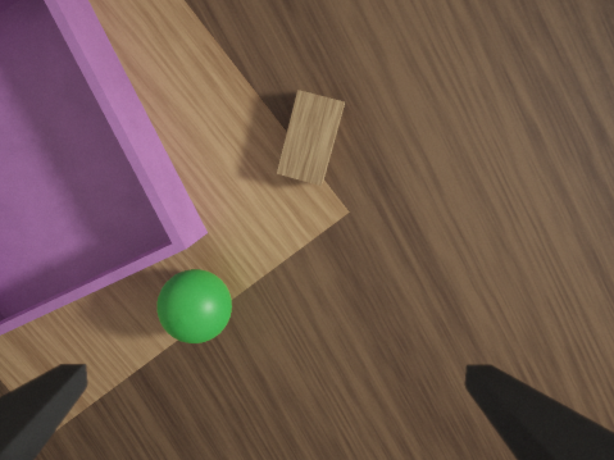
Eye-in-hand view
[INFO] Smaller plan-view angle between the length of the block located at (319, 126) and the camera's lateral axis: 75°
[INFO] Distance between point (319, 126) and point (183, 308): 149 mm
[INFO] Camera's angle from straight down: 14°
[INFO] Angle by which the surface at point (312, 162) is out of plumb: 90°
